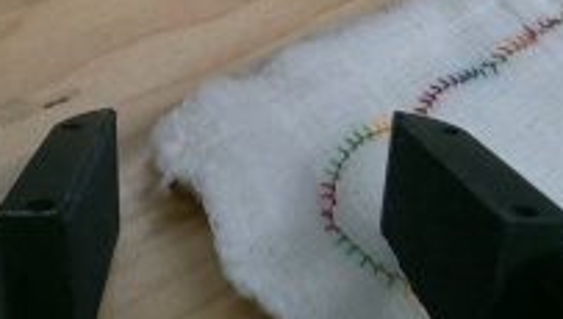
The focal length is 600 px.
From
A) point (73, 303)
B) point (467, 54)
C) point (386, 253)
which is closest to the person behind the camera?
point (73, 303)

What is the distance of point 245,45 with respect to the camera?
0.136 m

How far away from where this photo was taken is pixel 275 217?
0.109 m

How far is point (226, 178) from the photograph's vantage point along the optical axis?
0.371 ft

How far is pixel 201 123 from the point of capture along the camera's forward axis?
119 mm

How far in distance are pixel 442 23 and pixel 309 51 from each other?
0.122 feet

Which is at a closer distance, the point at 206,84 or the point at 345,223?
the point at 345,223

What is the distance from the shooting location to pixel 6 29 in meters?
0.120

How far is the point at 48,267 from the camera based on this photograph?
0.068 metres

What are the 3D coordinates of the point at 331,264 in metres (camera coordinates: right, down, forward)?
(0.007, 0.016, 0.096)

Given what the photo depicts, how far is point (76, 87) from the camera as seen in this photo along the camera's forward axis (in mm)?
118

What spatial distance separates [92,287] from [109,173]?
0.059 ft

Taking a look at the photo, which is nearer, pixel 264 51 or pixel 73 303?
pixel 73 303

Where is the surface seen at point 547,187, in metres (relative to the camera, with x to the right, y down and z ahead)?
(0.048, 0.005, 0.117)

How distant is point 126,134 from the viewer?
117 millimetres

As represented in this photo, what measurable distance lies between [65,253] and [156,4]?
8.1 centimetres

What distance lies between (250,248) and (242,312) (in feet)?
0.037

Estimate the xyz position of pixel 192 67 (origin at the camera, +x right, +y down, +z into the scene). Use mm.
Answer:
(-19, -20, 129)

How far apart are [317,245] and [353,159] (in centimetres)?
1.7

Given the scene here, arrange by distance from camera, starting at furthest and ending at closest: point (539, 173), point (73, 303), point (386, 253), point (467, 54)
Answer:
point (467, 54) > point (539, 173) > point (386, 253) > point (73, 303)

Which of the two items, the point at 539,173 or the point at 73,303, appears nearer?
the point at 73,303

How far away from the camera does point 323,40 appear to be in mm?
138

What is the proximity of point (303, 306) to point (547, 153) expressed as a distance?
0.058 metres
